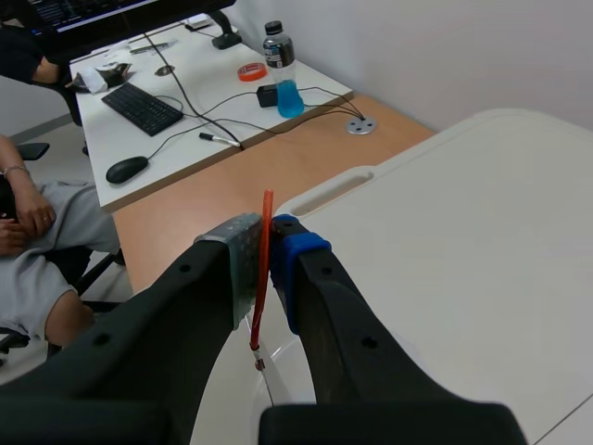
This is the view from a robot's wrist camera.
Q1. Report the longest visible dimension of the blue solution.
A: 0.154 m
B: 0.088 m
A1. B

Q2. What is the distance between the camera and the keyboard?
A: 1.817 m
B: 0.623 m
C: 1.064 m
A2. C

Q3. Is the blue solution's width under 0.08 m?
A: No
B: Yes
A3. B

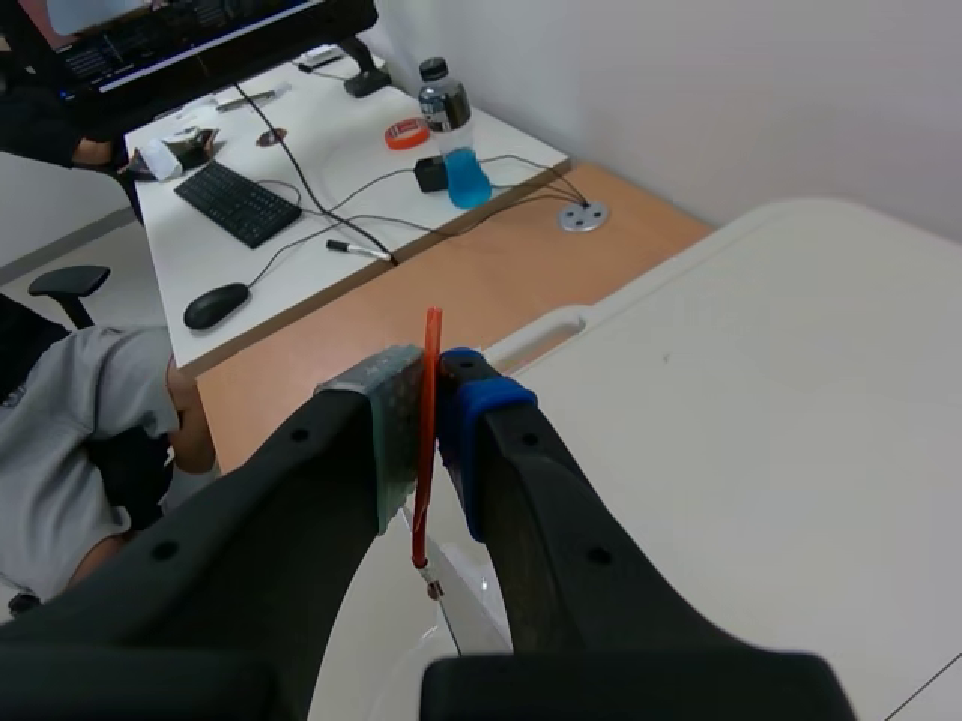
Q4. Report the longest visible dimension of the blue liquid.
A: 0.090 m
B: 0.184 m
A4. A

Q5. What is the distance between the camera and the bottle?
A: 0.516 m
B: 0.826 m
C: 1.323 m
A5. B

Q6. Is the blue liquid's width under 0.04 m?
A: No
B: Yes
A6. A

